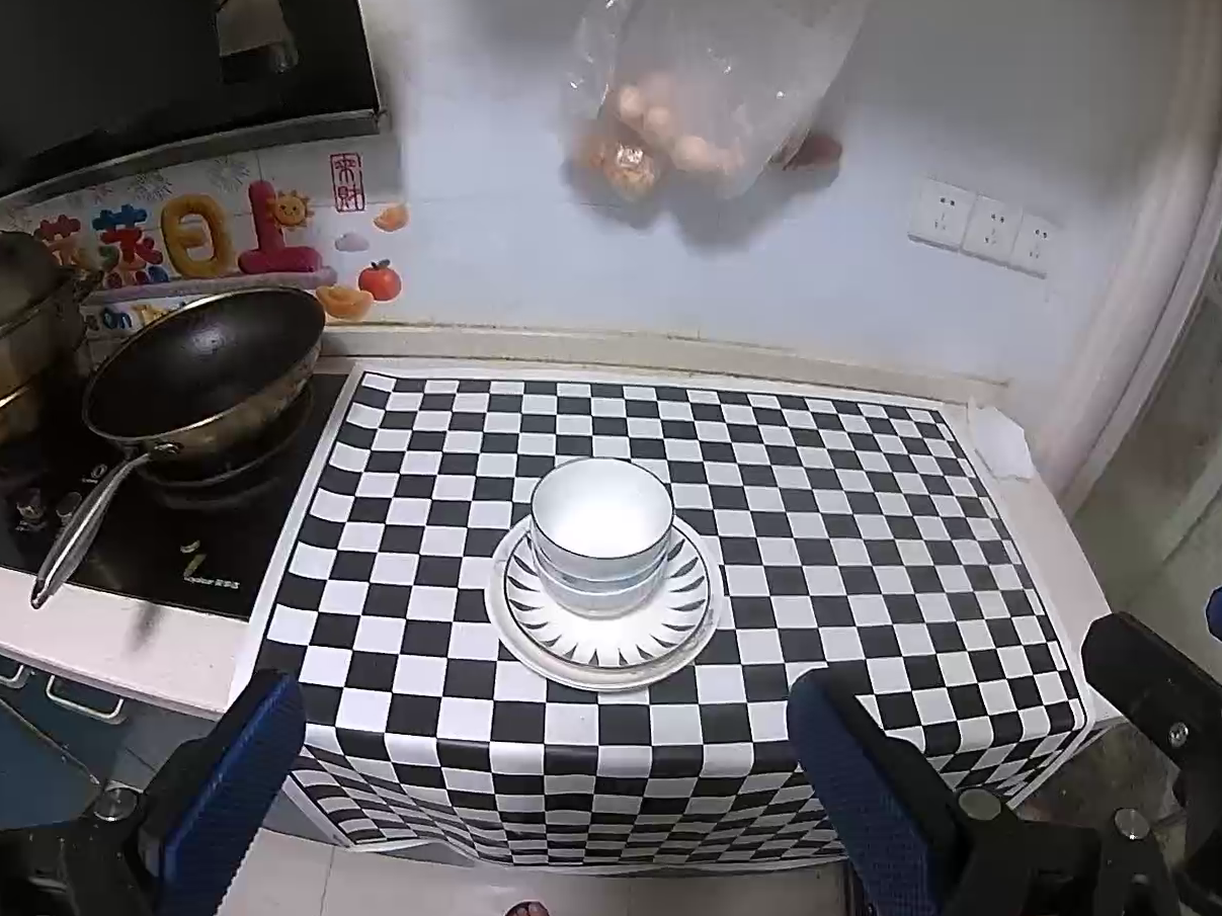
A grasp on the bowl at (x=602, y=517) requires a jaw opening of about 10.6 centimetres.
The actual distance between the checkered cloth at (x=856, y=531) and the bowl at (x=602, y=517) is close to 34.0 centimetres.
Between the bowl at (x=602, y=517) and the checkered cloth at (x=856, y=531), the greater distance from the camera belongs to the checkered cloth.
